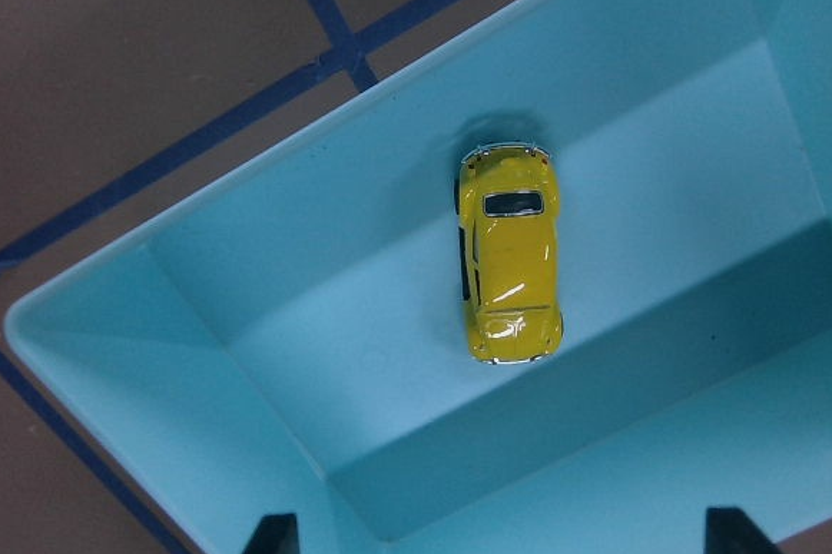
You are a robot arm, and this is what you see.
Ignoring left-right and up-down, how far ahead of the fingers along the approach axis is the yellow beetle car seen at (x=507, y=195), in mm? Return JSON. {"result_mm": 138}
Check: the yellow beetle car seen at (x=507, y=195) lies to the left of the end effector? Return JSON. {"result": false}
